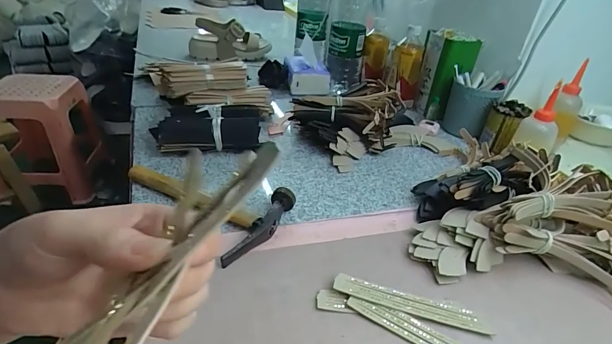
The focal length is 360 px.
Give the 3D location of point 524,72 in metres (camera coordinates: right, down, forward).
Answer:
(0.423, -0.193, 0.699)

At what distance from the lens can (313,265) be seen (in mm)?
423

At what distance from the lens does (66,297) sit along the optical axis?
196 mm

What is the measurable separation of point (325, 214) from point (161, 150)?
11.50 inches

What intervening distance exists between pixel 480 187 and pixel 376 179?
16.8 cm

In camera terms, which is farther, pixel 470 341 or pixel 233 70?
pixel 233 70

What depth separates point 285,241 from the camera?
0.458m

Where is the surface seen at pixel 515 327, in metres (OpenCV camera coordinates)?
(0.218, 0.162, 0.376)

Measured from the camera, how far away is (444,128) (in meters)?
0.756

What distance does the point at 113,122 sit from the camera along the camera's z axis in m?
2.043

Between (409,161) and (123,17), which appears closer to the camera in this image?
(409,161)

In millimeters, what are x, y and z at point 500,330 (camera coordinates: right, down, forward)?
(201, 164, 374)

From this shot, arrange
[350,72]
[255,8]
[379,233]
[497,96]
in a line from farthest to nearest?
[255,8], [350,72], [497,96], [379,233]

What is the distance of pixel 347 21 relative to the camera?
900 millimetres

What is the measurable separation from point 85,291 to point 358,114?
539mm

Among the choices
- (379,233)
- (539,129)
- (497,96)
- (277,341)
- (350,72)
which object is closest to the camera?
(277,341)

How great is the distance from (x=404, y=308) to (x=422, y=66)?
59.6cm

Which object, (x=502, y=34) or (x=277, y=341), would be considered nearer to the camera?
(x=277, y=341)

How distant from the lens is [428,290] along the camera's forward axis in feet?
1.345

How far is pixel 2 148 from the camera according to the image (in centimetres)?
122.4

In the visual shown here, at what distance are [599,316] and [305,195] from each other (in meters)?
0.376

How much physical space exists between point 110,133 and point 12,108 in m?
0.658

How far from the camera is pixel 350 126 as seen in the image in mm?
660
